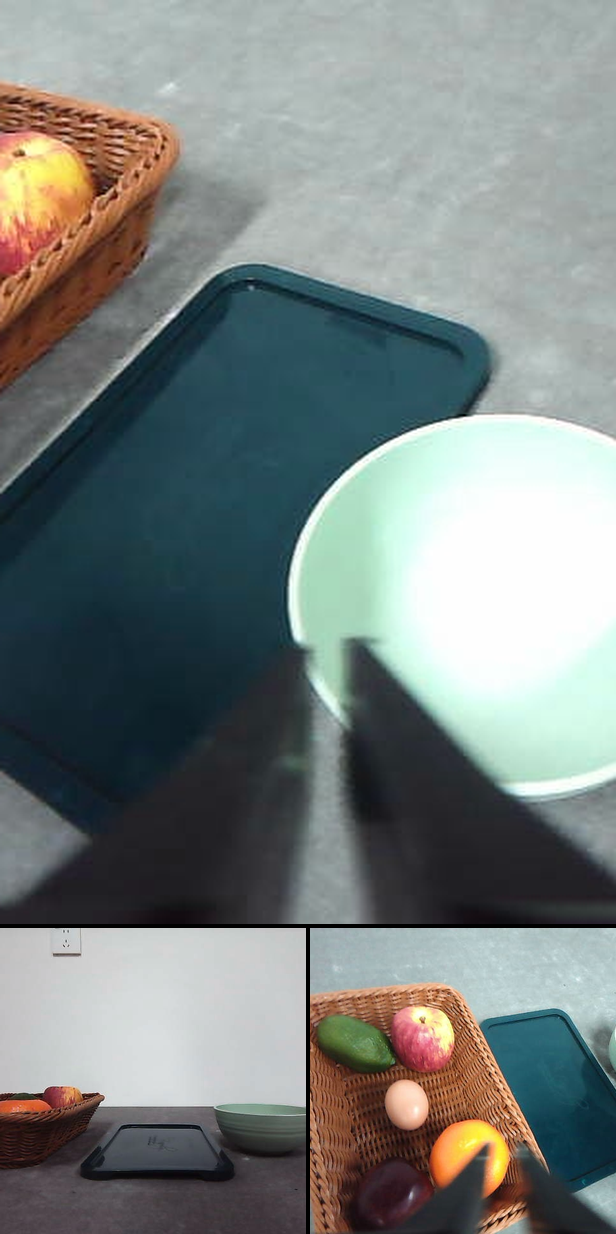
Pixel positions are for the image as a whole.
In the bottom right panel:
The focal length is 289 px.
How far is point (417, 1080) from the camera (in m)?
0.361
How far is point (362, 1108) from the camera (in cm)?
32.8
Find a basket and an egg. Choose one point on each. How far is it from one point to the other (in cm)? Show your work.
Basket: at (332, 1137), depth ≈ 27.1 cm
Egg: at (406, 1104), depth ≈ 29.9 cm
Gap in the image plane ≈ 6.6 cm
Depth gap = 29.9 − 27.1 = 2.8 cm
Total distance = √(gap in the image plane² + depth gap²) = √(6.6² + 2.8²) = 7.2 cm
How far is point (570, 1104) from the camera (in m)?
0.409
